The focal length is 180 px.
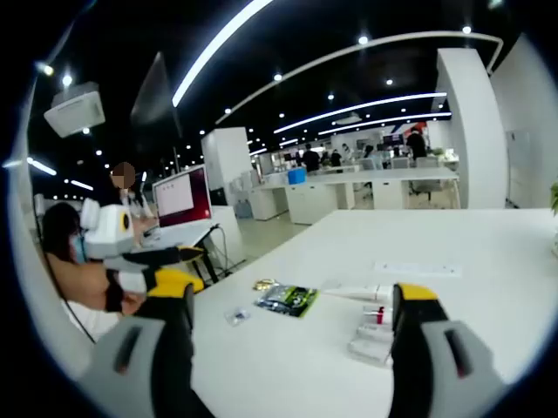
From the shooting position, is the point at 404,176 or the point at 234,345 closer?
the point at 234,345

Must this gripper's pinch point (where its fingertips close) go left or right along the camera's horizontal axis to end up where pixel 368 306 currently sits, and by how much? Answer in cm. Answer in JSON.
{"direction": "right", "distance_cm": 18.0}

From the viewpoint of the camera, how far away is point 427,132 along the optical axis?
171.08 inches

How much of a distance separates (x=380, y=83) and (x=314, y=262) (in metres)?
4.526

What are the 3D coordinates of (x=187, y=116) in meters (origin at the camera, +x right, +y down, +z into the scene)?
(-2.590, -2.249, 3.696)

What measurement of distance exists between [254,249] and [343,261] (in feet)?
7.555

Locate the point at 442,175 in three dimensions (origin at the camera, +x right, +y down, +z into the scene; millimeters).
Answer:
(1995, -386, 1752)

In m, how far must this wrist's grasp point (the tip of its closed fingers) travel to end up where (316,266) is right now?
0.514

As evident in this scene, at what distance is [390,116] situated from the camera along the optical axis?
4.900 m

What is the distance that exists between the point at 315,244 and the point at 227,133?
4.893m

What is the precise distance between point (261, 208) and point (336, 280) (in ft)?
12.235

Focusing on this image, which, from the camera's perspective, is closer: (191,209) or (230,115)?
(191,209)

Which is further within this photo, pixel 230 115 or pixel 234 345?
pixel 230 115

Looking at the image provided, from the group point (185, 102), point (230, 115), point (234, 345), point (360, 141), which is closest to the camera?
point (234, 345)

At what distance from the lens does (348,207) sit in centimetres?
352.1

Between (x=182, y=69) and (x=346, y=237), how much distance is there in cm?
305.6

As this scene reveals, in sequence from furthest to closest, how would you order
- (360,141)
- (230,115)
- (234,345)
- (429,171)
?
(360,141), (230,115), (429,171), (234,345)

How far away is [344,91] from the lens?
3.872 metres

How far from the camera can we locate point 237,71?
2547 millimetres

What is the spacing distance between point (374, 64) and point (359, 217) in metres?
3.449

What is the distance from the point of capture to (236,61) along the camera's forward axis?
2.233m

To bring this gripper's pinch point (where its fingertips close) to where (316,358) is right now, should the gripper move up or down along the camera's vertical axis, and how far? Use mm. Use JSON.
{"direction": "down", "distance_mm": 244}

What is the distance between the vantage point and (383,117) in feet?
16.505

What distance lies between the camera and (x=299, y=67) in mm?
2647

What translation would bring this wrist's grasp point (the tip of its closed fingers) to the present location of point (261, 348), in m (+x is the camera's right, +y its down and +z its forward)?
(-0.073, 0.258, 0.174)

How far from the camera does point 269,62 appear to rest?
7.982ft

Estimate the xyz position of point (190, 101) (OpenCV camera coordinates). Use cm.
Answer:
(-218.0, -226.7, 308.4)
